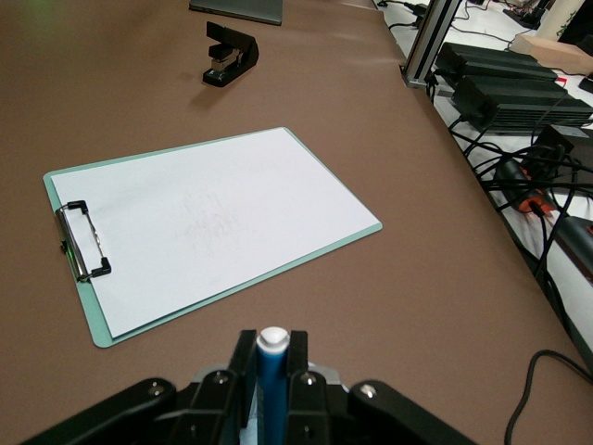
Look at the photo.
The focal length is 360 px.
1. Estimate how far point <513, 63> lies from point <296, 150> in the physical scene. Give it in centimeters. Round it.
A string stretched from point <296, 150> to point <513, 63> would measure 63 centimeters.
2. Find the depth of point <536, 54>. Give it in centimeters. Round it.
The camera sees point <536, 54> at a depth of 103 centimeters.
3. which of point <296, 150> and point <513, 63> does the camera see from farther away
Of point <296, 150> and point <513, 63>, the camera is farther from point <513, 63>.
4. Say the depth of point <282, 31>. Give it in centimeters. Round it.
In this image, the depth of point <282, 31> is roughly 81 centimeters.
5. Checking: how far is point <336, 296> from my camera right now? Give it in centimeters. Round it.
Point <336, 296> lies at roughly 34 centimeters from the camera.
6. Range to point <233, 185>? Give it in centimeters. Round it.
Along the camera's viewing axis, point <233, 185> is 42 centimeters out.
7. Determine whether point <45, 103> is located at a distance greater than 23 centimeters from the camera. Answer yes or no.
yes
